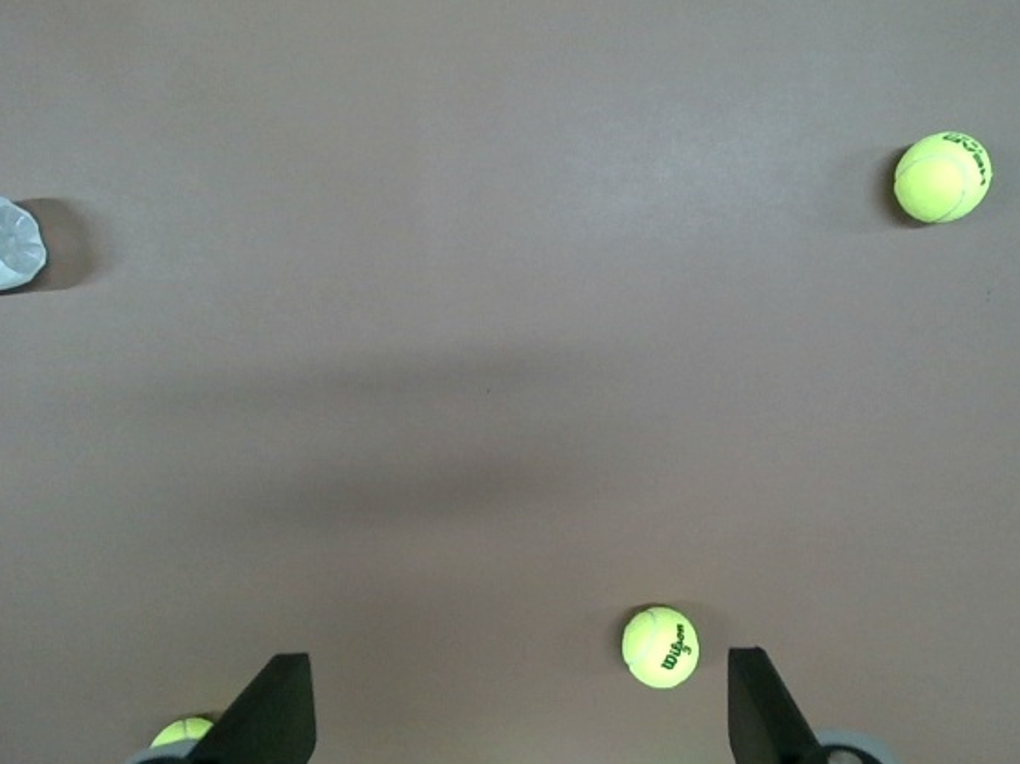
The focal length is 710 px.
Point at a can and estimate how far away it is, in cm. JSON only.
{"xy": [4, 241], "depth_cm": 55.6}
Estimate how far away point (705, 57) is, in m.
0.56
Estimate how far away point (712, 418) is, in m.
0.62
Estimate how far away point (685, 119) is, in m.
0.57
